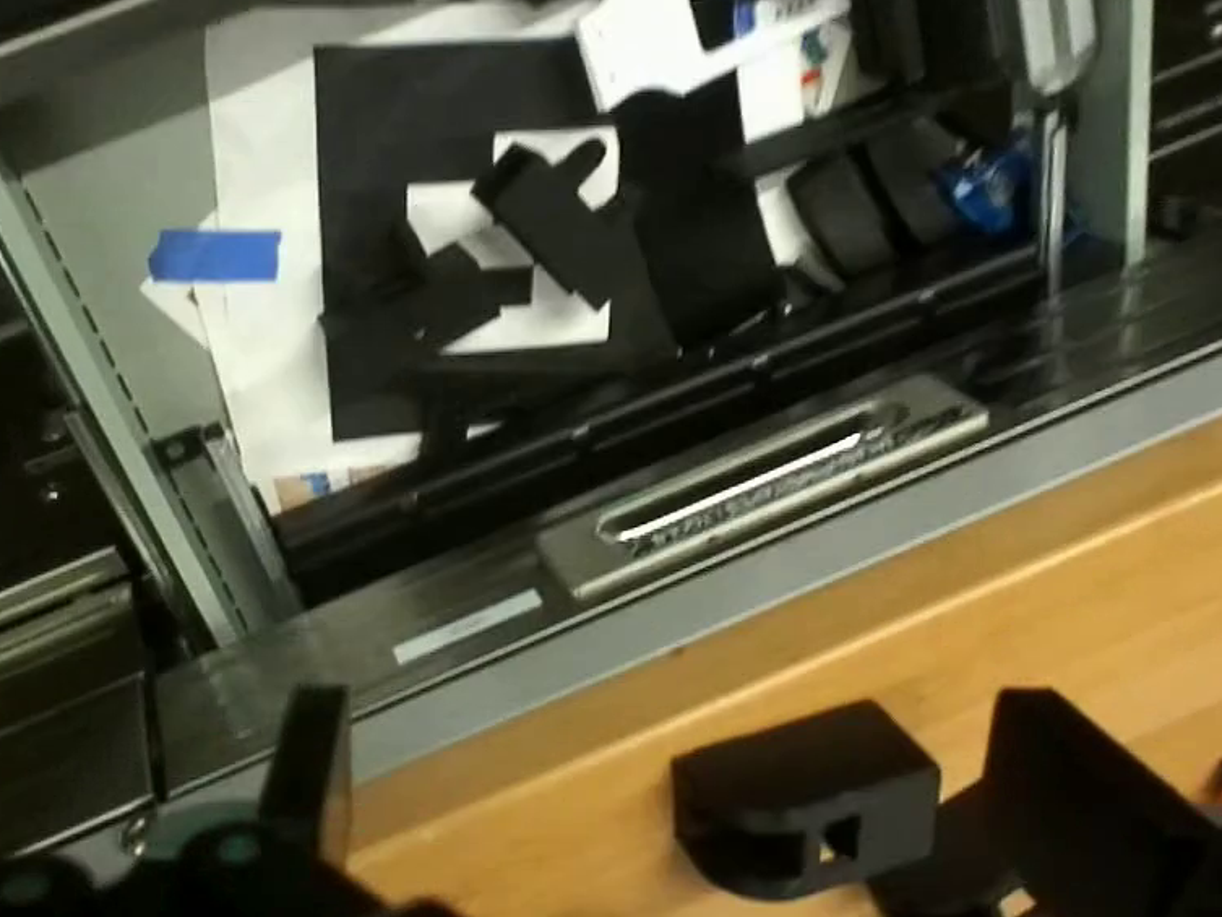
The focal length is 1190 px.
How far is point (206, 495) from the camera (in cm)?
56.6
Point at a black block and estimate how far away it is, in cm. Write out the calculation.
Pixel: (807, 802)
Edge pixels: (682, 843), (937, 767)
Size in pixels = √((937 - 682)² + (843 - 767)²) = 266 px
Physical size ≈ 9.4 cm
Distance = focal length × physical size / size in pixels = 1190 × 9.4 / 266 = 42.1 cm
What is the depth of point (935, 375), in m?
0.555
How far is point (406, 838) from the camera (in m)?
0.422
